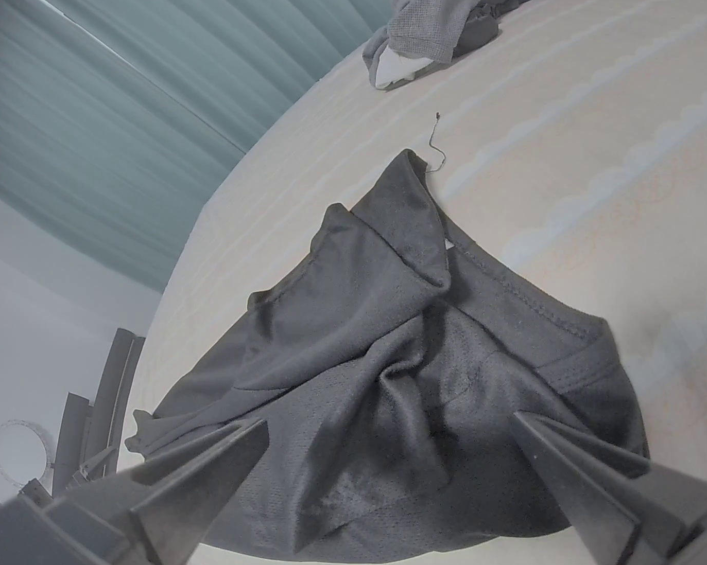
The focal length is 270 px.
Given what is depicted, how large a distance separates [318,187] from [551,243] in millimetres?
266

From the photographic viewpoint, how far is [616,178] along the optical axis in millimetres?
89

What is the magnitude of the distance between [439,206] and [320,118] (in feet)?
1.551

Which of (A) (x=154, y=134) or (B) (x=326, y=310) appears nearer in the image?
(B) (x=326, y=310)

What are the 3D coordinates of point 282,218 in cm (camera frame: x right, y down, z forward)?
(-9.3, -8.3, 34.4)

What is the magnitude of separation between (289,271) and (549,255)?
0.713 ft

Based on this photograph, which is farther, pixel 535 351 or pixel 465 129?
pixel 465 129

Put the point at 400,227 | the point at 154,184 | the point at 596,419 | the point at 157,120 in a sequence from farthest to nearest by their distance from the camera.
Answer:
the point at 154,184 > the point at 157,120 > the point at 400,227 > the point at 596,419

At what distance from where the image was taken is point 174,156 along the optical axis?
141.8cm

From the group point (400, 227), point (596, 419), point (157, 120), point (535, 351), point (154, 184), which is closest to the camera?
point (596, 419)

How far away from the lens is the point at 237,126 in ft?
4.484

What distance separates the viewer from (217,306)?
375mm

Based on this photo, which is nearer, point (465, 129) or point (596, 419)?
point (596, 419)

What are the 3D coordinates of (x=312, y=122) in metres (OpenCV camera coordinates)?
(-0.094, -0.347, 0.533)

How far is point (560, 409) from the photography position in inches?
2.63

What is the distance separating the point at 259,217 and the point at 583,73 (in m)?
0.449

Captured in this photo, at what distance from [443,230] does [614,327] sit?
0.098 metres

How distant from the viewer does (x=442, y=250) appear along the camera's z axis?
0.445 ft

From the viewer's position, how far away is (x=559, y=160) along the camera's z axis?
0.384ft

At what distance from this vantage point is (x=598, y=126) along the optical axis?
0.105m

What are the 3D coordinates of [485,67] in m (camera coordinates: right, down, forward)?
(0.130, -0.224, 0.210)

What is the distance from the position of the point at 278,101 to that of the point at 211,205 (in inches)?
27.92

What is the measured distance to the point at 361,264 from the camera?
0.176 meters
